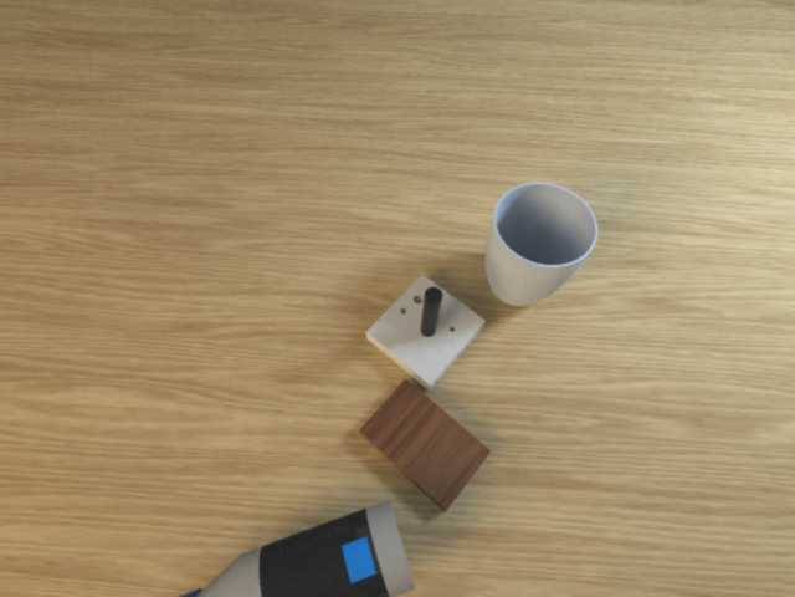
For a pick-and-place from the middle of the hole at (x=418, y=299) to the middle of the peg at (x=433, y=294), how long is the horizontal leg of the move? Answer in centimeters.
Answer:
2.7
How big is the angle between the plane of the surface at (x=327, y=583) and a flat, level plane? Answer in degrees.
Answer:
12
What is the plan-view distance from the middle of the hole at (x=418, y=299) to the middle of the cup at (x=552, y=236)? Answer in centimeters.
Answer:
8.7
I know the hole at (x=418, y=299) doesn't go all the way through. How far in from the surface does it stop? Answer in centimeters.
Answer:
0.6
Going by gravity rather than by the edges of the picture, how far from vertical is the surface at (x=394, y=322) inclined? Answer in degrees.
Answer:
90
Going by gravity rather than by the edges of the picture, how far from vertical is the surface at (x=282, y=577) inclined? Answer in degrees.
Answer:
78
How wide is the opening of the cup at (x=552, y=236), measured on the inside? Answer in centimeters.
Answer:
6.7
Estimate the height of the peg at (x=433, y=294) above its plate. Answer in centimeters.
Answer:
5.9
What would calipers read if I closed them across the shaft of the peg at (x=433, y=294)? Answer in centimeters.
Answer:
1.2
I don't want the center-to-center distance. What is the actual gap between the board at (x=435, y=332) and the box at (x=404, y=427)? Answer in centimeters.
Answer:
0.7
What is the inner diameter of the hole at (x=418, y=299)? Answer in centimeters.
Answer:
0.8
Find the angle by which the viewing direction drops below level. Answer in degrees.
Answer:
64
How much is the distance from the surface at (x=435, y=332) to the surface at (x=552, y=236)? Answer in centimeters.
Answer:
12.0
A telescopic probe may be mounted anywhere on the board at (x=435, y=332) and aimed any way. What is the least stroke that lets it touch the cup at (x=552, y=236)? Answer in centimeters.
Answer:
2.4
